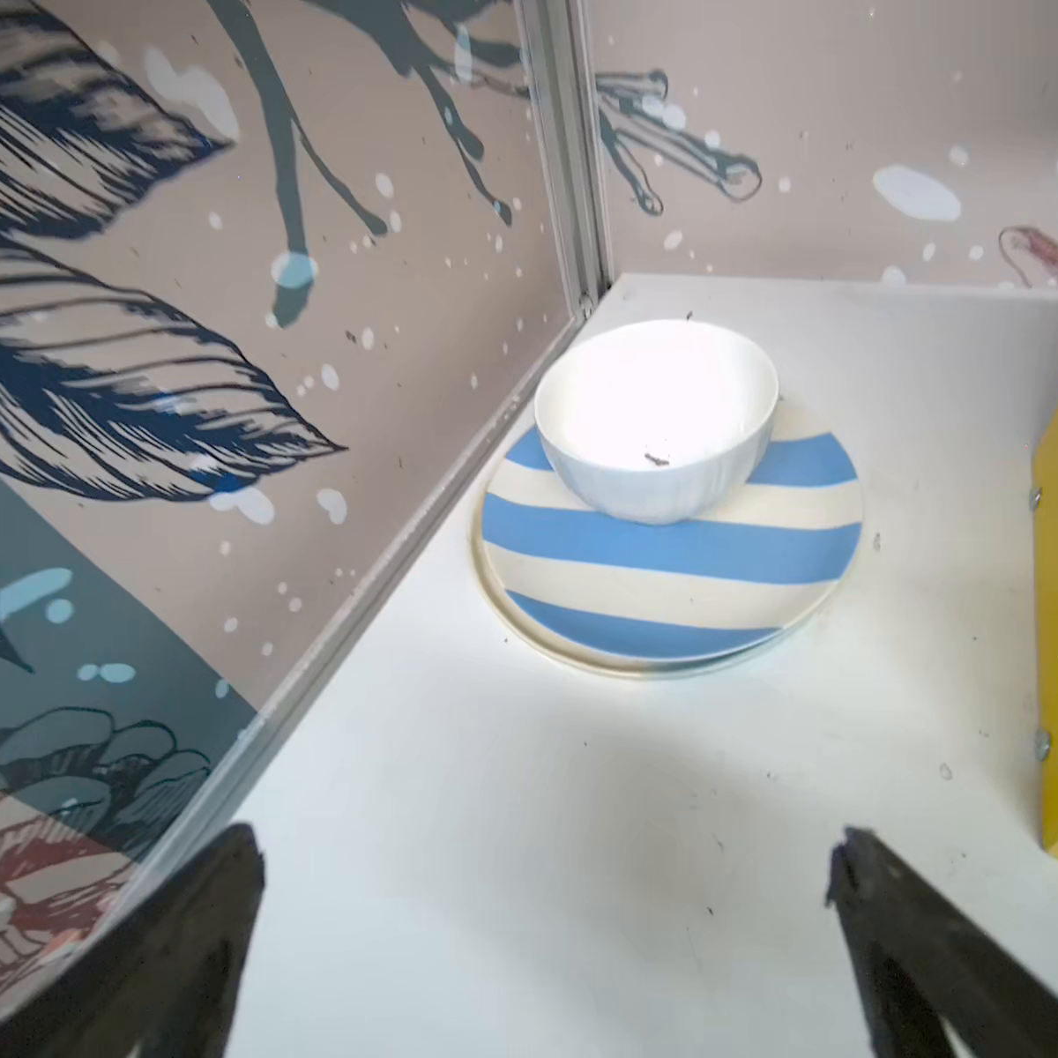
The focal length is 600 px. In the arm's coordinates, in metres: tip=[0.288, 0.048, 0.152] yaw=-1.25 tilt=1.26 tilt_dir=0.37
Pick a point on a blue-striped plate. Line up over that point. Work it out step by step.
Blue-striped plate: at (670, 548)
Spot straight below the gripper: (628, 1011)
Gap right in the image ≈ 0.040 m
Gap up in the image ≈ 0.176 m
Image right, in the arm's axes = (cos(yaw), sin(yaw)) = (cos(-1.25), sin(-1.25)) = (0.315, -0.949)
Image up, in the arm's axes = (-sin(yaw), cos(yaw)) = (0.949, 0.315)
Move = gap right × image right + gap up × image up = 0.040 × (0.315, -0.949) + 0.176 × (0.949, 0.315) = (0.180, 0.017) m
Target = tip + move = (0.288, 0.048) + (0.180, 0.017) = (0.468, 0.065) m
Distance to move = √(0.180² + 0.017²) = 0.181 m
Lined up before moving (within 0.02 m)? 0.181 ≥ 0.02, so no
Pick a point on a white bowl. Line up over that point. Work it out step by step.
White bowl: at (653, 420)
Spot straight below the gripper: (628, 1011)
Gap right in the image ≈ 0.042 m
Gap up in the image ≈ 0.250 m
Image right, in the arm's axes = (cos(yaw), sin(yaw)) = (cos(-1.25), sin(-1.25)) = (0.315, -0.949)
Image up, in the arm's axes = (-sin(yaw), cos(yaw)) = (0.949, 0.315)
Move = gap right × image right + gap up × image up = 0.042 × (0.315, -0.949) + 0.250 × (0.949, 0.315) = (0.250, 0.039) m
Target = tip + move = (0.288, 0.048) + (0.250, 0.039) = (0.538, 0.087) m
Distance to move = √(0.250² + 0.039²) = 0.253 m
Lined up before moving (within 0.02 m)? 0.253 ≥ 0.02, so no
